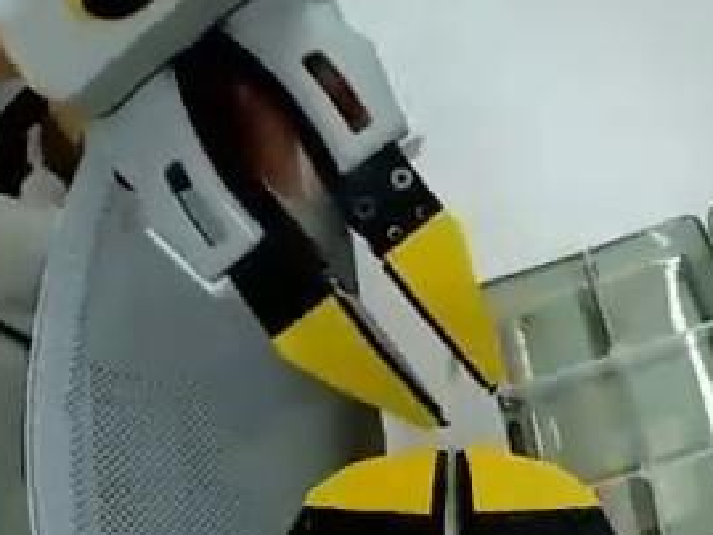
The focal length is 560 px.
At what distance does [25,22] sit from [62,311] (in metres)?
0.197

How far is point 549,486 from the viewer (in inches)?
3.51

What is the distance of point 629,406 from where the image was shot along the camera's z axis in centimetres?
25.4

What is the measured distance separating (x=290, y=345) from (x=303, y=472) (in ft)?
0.675

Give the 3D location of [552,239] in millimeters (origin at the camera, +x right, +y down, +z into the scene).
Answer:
(110, -15, 302)

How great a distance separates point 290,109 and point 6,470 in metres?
0.229

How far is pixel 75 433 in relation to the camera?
25.0 centimetres

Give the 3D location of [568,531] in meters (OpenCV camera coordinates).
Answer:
(0.030, 0.041, 0.074)

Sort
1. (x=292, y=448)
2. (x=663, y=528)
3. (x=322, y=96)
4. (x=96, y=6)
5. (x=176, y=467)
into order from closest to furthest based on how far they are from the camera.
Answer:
(x=96, y=6)
(x=322, y=96)
(x=663, y=528)
(x=176, y=467)
(x=292, y=448)

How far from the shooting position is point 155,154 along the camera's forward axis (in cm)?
14.7

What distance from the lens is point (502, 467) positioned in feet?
0.323

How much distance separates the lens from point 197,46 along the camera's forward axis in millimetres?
148

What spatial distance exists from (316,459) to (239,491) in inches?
2.10

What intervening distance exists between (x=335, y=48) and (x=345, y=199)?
41mm

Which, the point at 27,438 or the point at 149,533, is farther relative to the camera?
the point at 149,533

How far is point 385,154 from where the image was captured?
0.476 ft

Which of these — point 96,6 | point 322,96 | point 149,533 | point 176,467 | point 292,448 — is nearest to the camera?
point 96,6

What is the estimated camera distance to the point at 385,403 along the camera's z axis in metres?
0.148

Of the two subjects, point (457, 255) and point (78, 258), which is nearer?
point (457, 255)

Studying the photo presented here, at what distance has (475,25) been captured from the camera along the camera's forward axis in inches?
14.91

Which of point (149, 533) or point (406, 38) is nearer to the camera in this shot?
point (149, 533)

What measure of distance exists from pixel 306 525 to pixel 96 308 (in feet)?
0.772

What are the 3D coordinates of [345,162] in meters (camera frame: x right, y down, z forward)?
(-0.003, -0.027, 0.146)
